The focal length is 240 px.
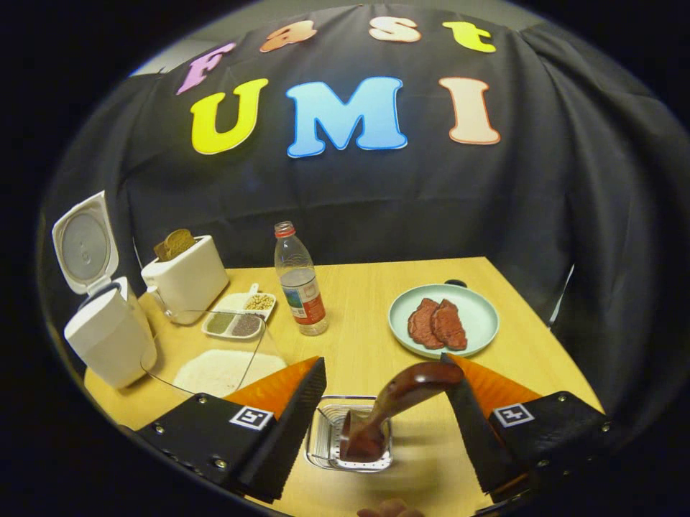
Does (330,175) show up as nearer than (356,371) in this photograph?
No

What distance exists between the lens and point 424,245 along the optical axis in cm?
66.6

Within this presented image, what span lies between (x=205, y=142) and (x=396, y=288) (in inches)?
31.40

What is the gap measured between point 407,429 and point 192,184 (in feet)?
2.996

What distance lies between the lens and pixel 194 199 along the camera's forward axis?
659mm

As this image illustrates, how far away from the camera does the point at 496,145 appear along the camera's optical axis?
0.519 meters

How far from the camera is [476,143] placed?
20.86 inches

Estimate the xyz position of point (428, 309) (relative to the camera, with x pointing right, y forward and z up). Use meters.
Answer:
(0.143, 0.373, -0.100)

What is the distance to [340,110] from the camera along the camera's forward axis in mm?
539

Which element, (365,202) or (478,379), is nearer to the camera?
(478,379)

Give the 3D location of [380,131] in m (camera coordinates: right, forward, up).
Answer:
(0.085, 0.556, 0.405)

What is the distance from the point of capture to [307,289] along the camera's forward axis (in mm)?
356

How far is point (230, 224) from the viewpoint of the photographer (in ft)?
2.249

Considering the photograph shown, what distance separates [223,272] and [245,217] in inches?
8.24

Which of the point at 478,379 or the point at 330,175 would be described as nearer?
the point at 478,379

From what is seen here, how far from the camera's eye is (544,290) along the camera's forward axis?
0.604 meters

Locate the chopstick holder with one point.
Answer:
(328,441)

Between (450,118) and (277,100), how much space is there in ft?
1.747
